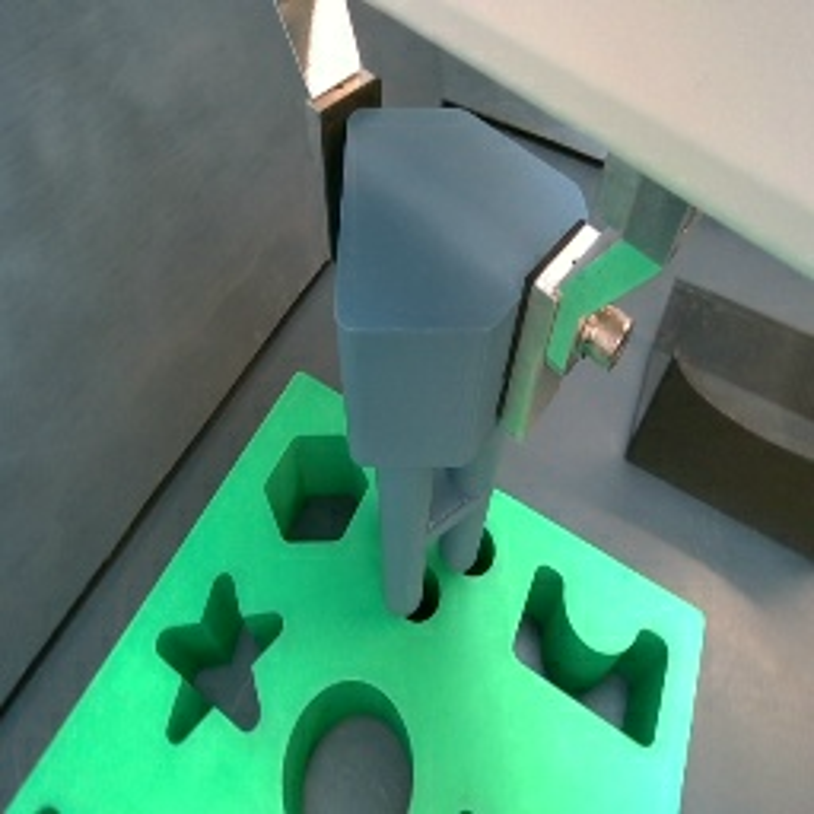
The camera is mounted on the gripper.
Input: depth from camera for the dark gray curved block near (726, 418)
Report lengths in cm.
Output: 26.8
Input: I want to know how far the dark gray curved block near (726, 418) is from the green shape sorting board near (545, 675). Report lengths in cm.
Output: 14.3
